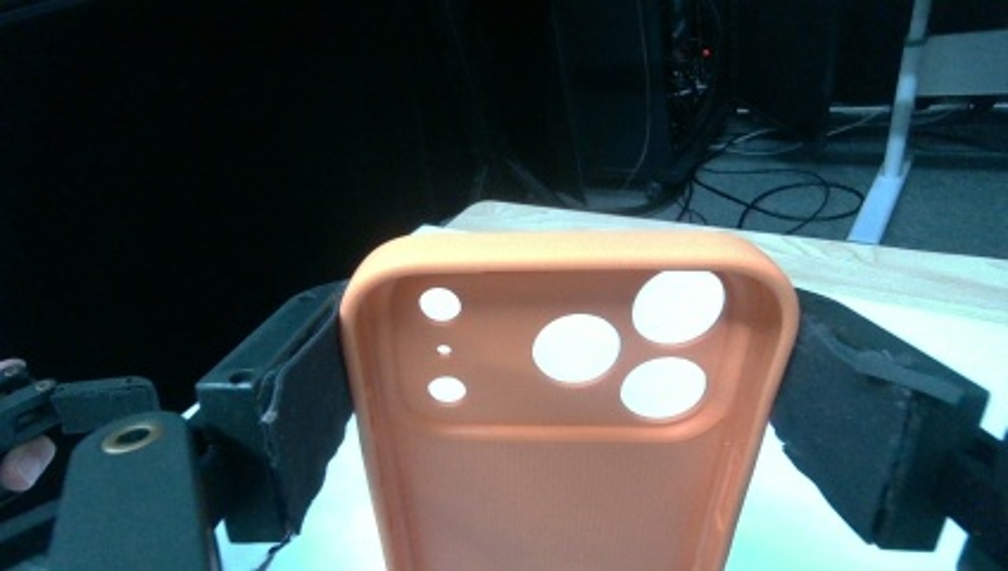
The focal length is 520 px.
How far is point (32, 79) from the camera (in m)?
0.756
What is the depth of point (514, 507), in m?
0.110
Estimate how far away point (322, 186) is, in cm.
122.4
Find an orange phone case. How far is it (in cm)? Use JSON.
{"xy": [562, 419], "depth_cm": 9.8}
